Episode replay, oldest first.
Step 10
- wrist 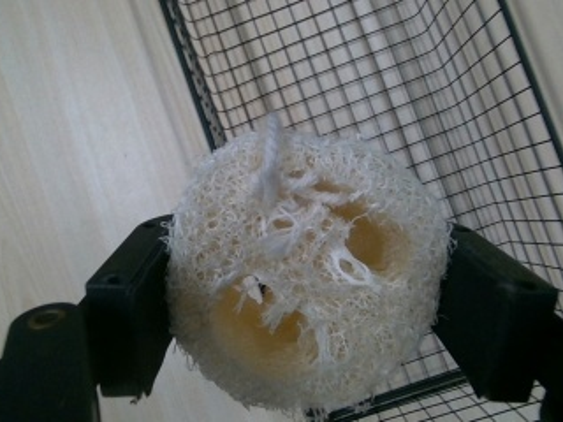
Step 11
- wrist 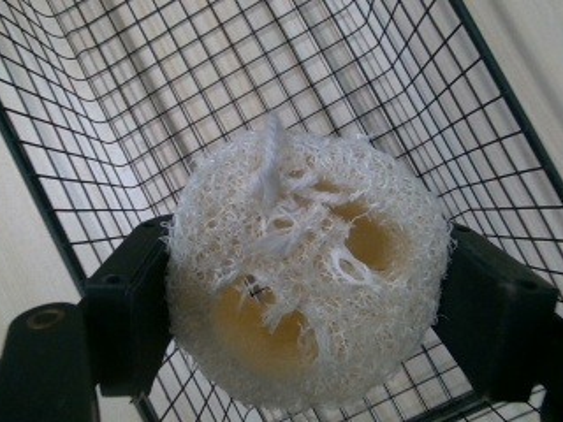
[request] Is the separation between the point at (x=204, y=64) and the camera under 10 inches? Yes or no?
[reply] Yes
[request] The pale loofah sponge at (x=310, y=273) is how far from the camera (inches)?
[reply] I'd say 2.6 inches.
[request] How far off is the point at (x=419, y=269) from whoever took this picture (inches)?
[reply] It's roughly 2.8 inches from the lens.
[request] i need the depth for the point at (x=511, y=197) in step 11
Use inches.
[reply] The point at (x=511, y=197) in step 11 sits about 7.5 inches away.
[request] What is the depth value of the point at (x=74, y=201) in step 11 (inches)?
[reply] The camera is 7.9 inches from the point at (x=74, y=201) in step 11.
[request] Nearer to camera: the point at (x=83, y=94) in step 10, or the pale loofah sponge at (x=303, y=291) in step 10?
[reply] Pretty sure it's the pale loofah sponge at (x=303, y=291) in step 10.
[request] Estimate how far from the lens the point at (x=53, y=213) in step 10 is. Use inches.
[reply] 10.1 inches, roughly.
